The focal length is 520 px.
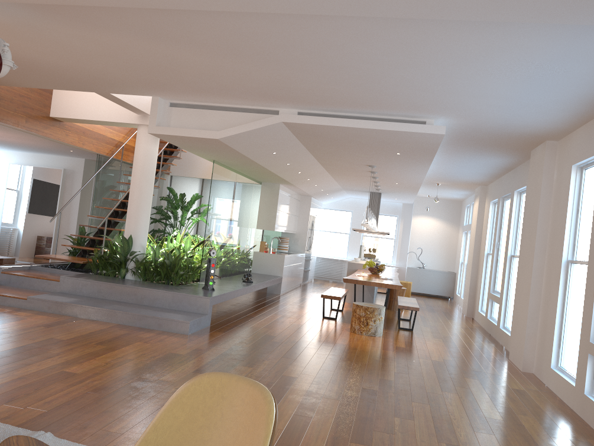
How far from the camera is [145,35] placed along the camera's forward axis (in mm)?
4152

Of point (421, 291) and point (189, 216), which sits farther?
point (421, 291)

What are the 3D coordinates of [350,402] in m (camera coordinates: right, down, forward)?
(0.43, 1.43, 4.18)

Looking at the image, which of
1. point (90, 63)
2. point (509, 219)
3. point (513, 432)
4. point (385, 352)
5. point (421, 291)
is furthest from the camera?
point (421, 291)

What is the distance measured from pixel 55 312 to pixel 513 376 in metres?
5.33

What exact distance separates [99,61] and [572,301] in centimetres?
522

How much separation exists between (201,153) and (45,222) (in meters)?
5.49

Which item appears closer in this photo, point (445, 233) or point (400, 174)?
point (400, 174)

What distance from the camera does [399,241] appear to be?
50.2 ft

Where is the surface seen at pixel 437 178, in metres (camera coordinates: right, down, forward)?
(2.81, -0.89, 10.45)

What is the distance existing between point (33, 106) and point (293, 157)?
12.3 ft

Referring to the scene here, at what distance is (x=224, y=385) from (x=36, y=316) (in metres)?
4.93

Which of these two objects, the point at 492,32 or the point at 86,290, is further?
the point at 86,290

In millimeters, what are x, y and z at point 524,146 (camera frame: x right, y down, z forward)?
(2877, -960, 6619)

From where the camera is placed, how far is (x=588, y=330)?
456 centimetres

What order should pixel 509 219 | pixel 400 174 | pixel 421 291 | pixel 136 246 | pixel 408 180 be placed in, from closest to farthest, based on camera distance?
pixel 136 246 < pixel 509 219 < pixel 400 174 < pixel 408 180 < pixel 421 291

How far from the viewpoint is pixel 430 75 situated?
170 inches

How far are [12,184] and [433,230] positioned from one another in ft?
34.8

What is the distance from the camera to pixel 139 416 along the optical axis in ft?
11.1

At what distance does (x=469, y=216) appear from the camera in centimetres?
1283

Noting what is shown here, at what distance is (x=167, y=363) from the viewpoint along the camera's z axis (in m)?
4.68

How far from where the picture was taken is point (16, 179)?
37.2ft

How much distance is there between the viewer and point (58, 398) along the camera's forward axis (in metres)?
3.53
